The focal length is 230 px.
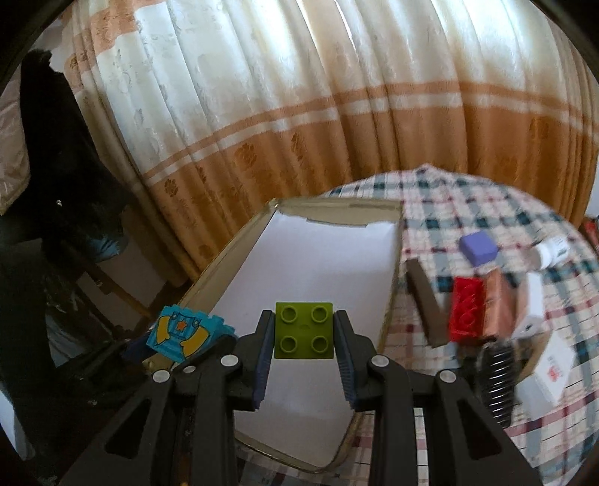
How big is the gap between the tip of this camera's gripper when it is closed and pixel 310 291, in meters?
0.118

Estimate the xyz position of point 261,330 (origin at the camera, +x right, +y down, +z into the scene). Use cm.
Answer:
(-1.8, 3.3, 9.9)

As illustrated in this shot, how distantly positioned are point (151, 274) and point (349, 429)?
1.437 meters

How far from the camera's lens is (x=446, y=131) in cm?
40.2

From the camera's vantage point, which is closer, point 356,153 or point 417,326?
point 417,326

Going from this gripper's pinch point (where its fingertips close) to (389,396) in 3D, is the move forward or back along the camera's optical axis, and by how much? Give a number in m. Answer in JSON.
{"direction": "back", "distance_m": 0.072}

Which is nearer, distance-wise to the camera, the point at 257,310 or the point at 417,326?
the point at 417,326

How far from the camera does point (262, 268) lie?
28.9cm

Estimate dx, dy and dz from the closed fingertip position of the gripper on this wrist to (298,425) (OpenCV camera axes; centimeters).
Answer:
(-0.4, 9.2, 1.3)

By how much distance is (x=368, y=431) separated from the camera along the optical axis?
0.132 meters

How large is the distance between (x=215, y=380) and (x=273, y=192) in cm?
75.1

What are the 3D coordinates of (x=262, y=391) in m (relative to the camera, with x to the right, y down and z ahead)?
(-0.015, 0.050, 0.074)

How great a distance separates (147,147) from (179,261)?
2.054ft

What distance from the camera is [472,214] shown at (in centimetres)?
26.6

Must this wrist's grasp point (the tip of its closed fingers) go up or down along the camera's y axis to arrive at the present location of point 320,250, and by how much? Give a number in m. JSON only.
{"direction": "up", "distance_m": 0.046}

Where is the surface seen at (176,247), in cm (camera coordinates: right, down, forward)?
(-63.6, -5.0, 104.4)

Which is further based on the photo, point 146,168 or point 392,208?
point 146,168

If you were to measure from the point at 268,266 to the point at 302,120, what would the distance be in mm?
473

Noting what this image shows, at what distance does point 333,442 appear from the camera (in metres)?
0.126

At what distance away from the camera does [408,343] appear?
179mm

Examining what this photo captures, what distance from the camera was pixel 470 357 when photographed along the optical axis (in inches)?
5.06

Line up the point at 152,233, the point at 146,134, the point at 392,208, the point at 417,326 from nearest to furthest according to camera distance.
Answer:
the point at 417,326, the point at 392,208, the point at 146,134, the point at 152,233

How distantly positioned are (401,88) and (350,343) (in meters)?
0.555

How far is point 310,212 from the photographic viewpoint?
0.331m

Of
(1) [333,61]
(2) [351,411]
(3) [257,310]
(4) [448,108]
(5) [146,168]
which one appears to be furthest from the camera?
(5) [146,168]

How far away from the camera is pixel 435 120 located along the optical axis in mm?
406

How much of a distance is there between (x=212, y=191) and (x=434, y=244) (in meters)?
0.727
